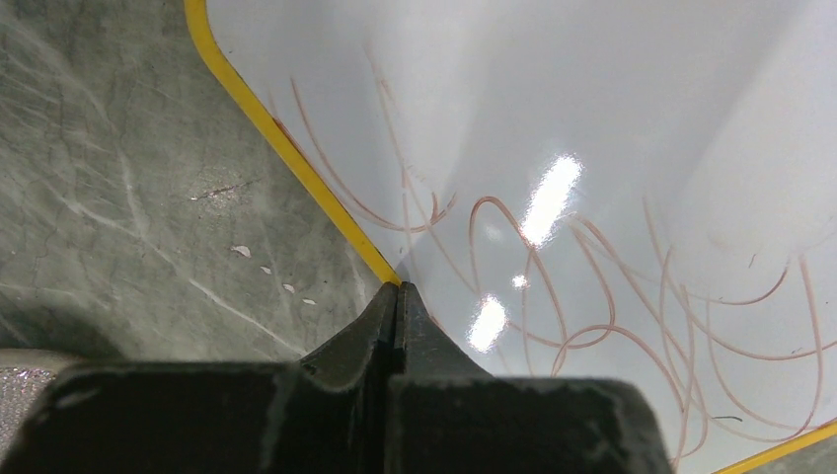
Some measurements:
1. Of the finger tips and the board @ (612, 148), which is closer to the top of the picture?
The board @ (612, 148)
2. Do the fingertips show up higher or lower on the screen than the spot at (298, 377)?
Higher
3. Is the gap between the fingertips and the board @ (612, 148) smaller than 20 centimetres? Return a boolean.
True
